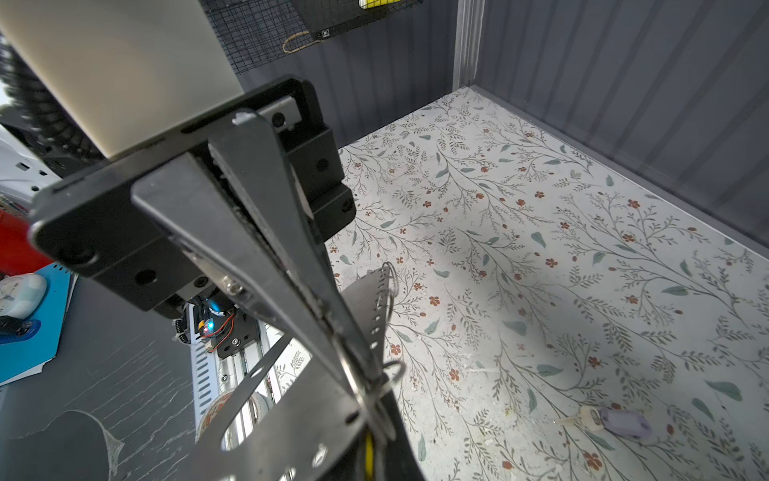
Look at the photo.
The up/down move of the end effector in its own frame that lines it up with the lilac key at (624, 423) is 9 inches down.
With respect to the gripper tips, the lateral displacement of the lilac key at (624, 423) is 11 inches right.
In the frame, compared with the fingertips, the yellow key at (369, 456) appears lower.
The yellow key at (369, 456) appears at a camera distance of 2 inches.
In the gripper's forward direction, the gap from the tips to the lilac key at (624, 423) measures 5 inches.
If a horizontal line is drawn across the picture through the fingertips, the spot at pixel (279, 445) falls below it.
